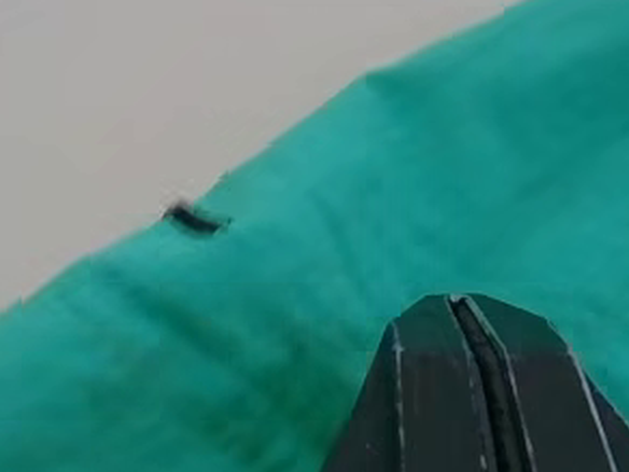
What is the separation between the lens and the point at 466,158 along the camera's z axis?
0.386 feet

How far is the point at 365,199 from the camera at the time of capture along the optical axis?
0.359 ft

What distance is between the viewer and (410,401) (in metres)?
0.068

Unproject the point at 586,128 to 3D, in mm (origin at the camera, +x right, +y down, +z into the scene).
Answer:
(41, -16, 125)

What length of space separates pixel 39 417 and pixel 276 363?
0.024 m

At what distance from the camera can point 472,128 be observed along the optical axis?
120mm

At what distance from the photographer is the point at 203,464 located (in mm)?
85

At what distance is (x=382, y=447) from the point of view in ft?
0.217

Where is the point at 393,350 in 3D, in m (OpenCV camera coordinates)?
(0.007, 0.010, 0.074)

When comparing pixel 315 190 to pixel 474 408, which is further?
pixel 315 190

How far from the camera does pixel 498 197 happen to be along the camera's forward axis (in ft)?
0.381

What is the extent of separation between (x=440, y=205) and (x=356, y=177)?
12mm

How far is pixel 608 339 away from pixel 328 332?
3.5 cm

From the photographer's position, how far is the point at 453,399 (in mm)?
68

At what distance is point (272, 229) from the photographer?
10.1cm

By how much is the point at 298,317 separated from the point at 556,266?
0.123 feet

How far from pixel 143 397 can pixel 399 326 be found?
2.8cm

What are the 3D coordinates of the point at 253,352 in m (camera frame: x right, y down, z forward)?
(-0.006, 0.012, 0.091)

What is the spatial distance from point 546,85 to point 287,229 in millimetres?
50
